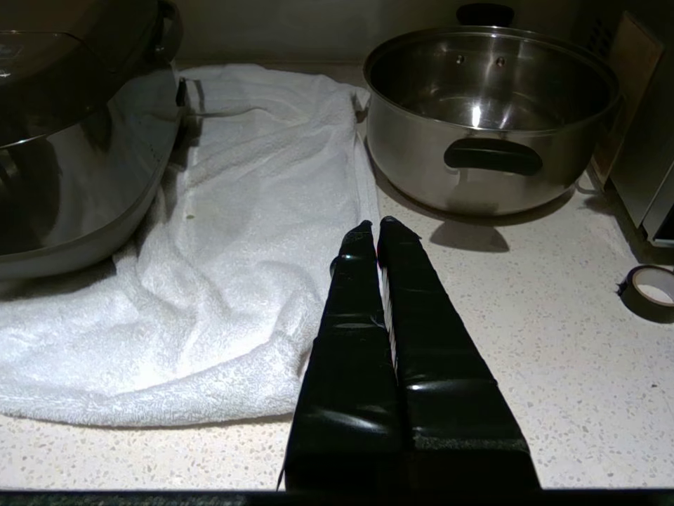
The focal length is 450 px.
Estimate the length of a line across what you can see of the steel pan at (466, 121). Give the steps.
Physical size ≈ 21.8 cm
Endpoints: (367, 121), (600, 121)
Size in the image = 600 - 367 = 233 px
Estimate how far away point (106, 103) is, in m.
0.338
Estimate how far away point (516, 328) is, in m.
0.383
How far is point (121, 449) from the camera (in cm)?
31.4
